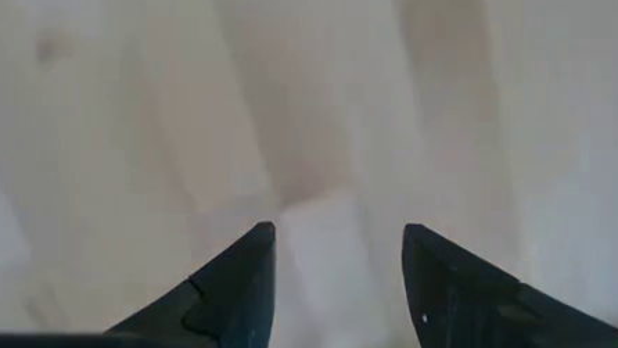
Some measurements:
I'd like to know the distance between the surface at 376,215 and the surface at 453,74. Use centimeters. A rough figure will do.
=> Straight-line distance, the surface at 376,215 to the surface at 453,74: 9 cm.
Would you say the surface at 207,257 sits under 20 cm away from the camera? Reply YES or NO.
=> NO
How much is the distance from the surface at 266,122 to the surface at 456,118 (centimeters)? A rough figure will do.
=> The surface at 266,122 and the surface at 456,118 are 11 cm apart.
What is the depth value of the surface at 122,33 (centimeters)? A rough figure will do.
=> The surface at 122,33 appears at a camera distance of 23 cm.
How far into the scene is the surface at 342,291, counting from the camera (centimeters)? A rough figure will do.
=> The camera sees the surface at 342,291 at a depth of 28 cm.
